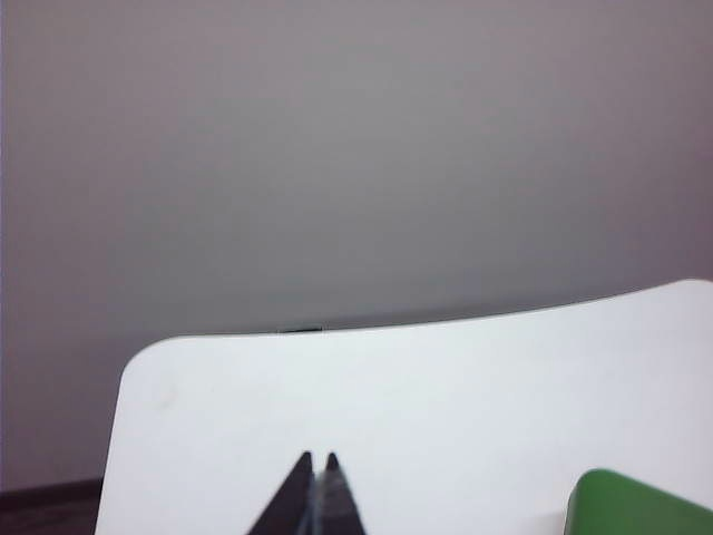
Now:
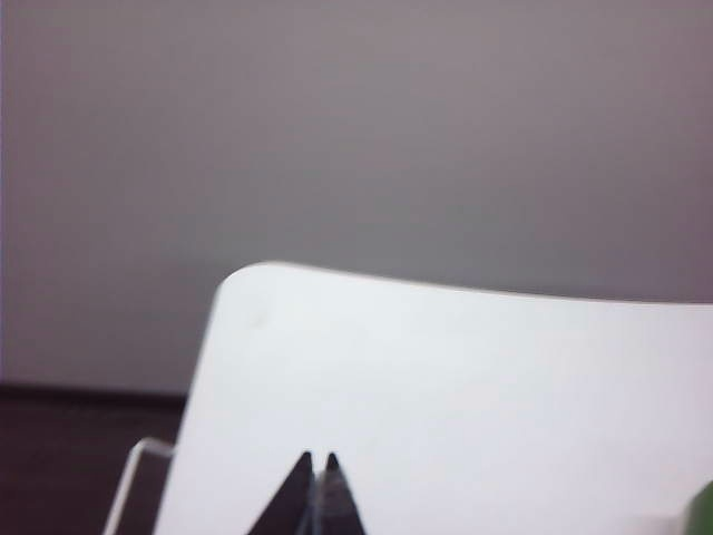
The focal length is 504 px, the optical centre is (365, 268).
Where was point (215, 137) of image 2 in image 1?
[100, 215]
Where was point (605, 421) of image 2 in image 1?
[497, 434]
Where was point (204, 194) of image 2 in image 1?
[98, 272]
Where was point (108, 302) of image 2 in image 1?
[11, 399]
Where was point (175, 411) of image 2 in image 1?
hidden
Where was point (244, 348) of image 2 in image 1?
[151, 435]
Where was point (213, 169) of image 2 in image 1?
[103, 247]
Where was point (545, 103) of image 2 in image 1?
[415, 142]
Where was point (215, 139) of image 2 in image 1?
[101, 218]
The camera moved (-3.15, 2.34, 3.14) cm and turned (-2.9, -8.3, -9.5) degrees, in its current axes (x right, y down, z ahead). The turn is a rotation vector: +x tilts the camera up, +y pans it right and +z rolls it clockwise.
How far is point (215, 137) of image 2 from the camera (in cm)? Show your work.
In image 1: (100, 215)
Lens distortion: small
Without the rotation = (100, 215) rotated by (2.9, 8.3, 9.5) degrees = (199, 158)
Disparity in y = 158 - 137 = 21 px
Pixels from centre = 158 - 268 = -110 px
Depth = (focal length * move down - pixels from centre * move ahead) / disparity = (504 * 2.34 - (-110) * 3.14) / 21 = (1179.36 - (-345.4)) / 21 = 1524.76 / 21 = 72.6 cm
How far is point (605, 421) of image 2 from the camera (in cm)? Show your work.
In image 1: (497, 434)
Lens distortion: small
Without the rotation = (497, 434) rotated by (2.9, 8.3, 9.5) degrees = (547, 439)
Disparity in x = 547 - 605 = -58 px
Pixels from centre = 547 - 365 = 182 px
Depth = (focal length * move right - pixels from centre * move ahead) / disparity = (504 * (-3.15) - 182 * 3.14) / (-58) = (-1587.6 - 571.48) / (-58) = -2159.08 / (-58) = 37.2 cm
